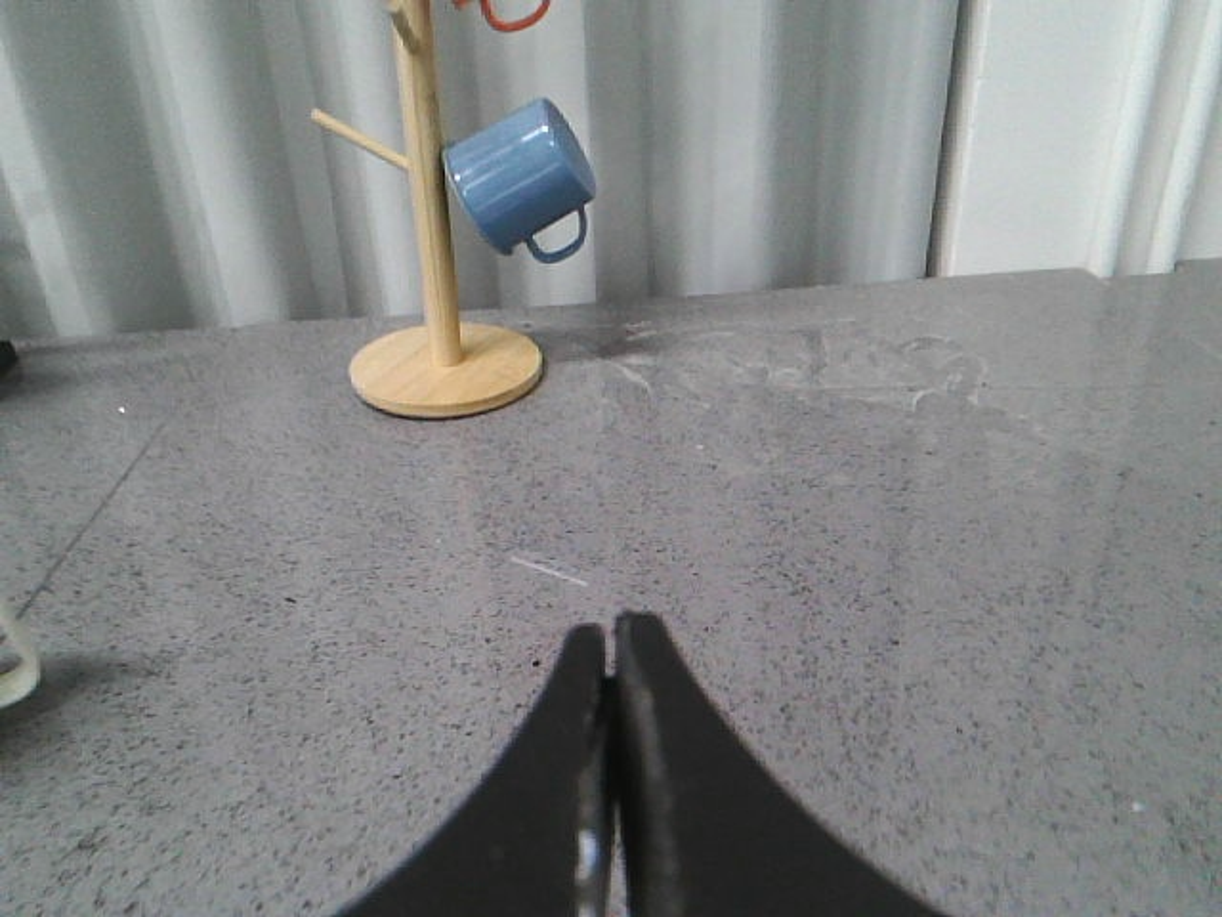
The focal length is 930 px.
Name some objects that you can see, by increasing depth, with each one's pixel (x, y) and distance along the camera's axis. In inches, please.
white plastic object: [18, 682], 13.7 in
blue mug: [526, 170], 20.4 in
wooden mug rack: [445, 365], 23.5 in
white curtain: [163, 163], 26.7 in

